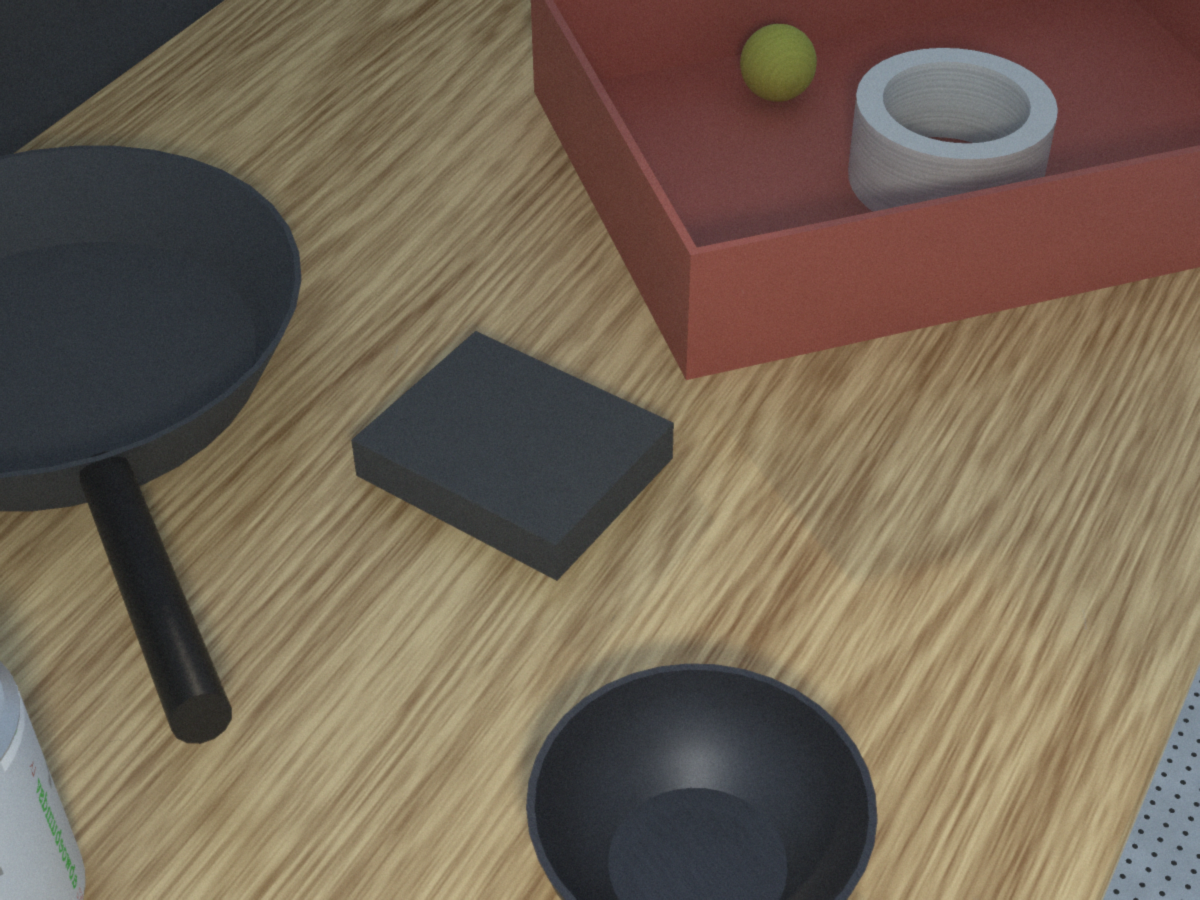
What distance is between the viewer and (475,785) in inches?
26.67

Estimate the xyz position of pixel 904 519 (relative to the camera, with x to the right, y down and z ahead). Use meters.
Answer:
(0.133, 0.030, 0.776)

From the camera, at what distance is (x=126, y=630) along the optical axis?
73.3cm

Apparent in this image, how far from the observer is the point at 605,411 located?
0.791 meters

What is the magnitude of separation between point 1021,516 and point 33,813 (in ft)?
1.404

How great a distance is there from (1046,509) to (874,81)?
0.273 metres

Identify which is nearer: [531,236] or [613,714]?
[613,714]

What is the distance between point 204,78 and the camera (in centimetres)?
103.1

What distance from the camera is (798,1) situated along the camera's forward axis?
1.028 m

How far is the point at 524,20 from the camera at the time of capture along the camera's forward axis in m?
1.075

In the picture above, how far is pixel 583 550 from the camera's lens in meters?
0.760

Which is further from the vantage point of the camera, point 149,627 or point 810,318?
point 810,318

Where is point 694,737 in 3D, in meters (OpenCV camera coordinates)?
(0.036, 0.109, 0.671)

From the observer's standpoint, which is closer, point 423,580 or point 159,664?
point 159,664

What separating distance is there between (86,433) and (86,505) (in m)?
0.043

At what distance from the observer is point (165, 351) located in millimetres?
853

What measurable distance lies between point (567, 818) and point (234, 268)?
372mm
